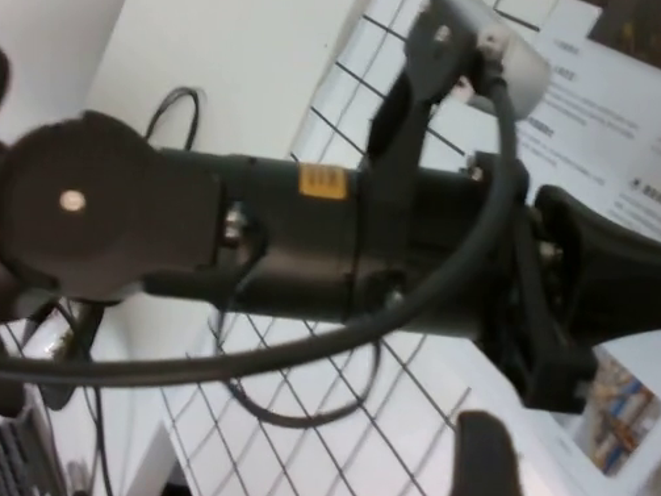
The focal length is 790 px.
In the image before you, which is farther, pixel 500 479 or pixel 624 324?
pixel 624 324

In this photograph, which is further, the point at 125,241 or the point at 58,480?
the point at 58,480

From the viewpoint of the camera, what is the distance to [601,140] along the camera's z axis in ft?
1.232

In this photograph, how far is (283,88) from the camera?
737 millimetres

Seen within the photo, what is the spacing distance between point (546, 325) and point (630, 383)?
0.104m

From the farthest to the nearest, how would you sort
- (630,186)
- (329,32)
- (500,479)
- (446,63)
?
(329,32) → (630,186) → (446,63) → (500,479)

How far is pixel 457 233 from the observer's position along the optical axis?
0.926 ft

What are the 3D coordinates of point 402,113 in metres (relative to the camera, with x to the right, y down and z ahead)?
(0.026, -0.048, 0.282)

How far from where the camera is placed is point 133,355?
0.842 metres

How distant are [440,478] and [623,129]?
0.202 m

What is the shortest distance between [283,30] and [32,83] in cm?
67.1

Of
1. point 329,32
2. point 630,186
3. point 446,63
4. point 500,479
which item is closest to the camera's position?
point 500,479

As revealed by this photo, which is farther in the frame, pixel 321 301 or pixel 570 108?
pixel 570 108

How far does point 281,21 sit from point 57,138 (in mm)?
534

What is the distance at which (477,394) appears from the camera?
0.401m

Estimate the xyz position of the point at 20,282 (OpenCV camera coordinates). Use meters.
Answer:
(-0.101, 0.011, 0.266)

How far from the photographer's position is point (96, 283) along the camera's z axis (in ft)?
0.869

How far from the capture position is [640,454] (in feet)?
1.045

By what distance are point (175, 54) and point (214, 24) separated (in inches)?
4.11

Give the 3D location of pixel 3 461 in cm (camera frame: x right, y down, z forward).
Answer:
(-44.3, 28.9, 110.1)

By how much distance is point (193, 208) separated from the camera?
0.268 meters

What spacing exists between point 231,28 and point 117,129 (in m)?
0.622

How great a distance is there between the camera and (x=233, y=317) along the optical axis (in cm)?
68.4
